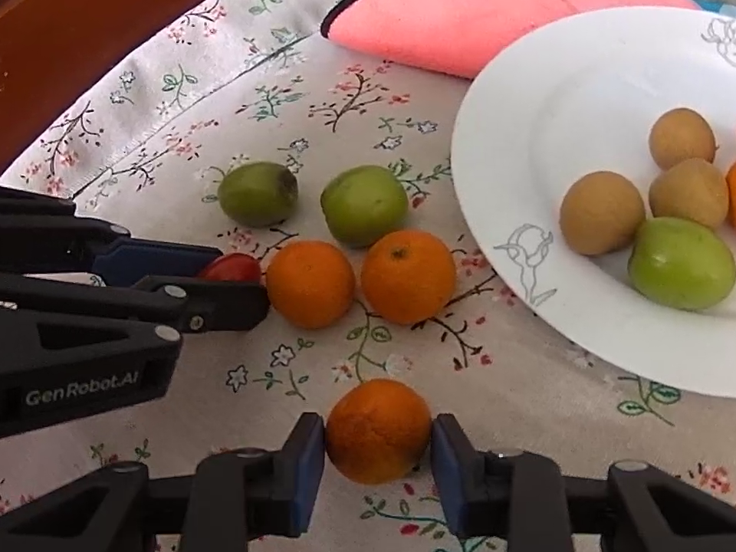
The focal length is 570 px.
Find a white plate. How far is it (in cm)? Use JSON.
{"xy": [535, 115], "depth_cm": 22.8}
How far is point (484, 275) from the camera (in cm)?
20.1
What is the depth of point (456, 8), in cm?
27.4
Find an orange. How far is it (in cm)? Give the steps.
Location: (378, 429)
Edge pixels: (378, 379), (378, 484)
Span in the image = 484 - 379 = 105 px
Actual span ≈ 2.7 cm
Depth = focal length × actual span / span in the image = 570 × 2.7 / 105 = 14.7 cm
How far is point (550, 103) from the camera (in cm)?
23.1
